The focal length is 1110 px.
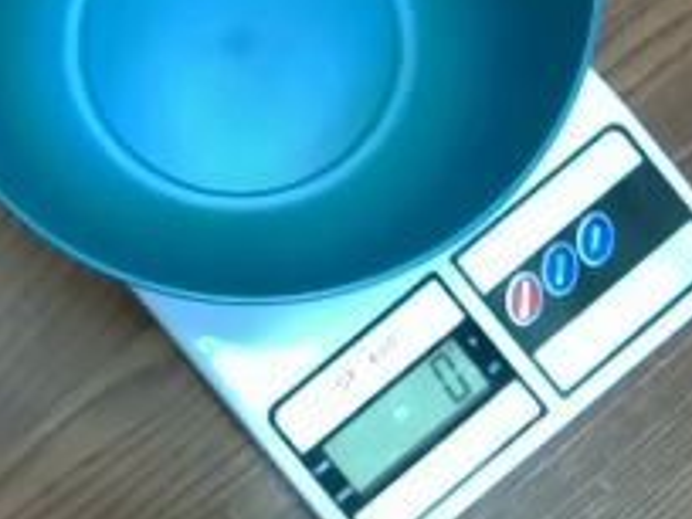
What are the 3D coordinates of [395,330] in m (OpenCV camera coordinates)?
(0.014, 0.022, 0.339)

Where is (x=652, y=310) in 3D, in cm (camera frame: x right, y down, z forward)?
(9.2, 1.6, 35.5)

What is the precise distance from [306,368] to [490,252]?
0.216 ft

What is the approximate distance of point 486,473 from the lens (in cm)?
34.2

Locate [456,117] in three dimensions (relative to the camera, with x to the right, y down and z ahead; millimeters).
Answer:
(29, -39, 312)

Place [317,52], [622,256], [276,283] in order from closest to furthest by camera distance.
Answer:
[276,283] < [317,52] < [622,256]

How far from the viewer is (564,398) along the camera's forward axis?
1.143ft

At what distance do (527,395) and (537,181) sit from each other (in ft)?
0.213

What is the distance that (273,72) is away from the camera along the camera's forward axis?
1.081 feet

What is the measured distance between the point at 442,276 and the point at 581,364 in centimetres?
5.0

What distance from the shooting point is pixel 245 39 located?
0.329 meters

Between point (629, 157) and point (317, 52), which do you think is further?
point (629, 157)

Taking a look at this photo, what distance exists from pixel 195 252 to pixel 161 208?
2.3 cm

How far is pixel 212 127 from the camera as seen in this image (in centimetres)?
32.5

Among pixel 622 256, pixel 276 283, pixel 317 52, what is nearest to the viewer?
pixel 276 283

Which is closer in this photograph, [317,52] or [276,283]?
[276,283]

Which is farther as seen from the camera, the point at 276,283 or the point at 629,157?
the point at 629,157

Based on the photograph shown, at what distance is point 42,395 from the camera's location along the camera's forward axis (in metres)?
0.343

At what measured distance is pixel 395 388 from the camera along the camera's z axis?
0.339 metres

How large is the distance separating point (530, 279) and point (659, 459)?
73 millimetres

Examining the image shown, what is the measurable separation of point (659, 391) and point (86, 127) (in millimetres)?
198

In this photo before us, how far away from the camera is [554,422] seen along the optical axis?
13.68 inches

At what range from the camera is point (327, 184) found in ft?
1.064
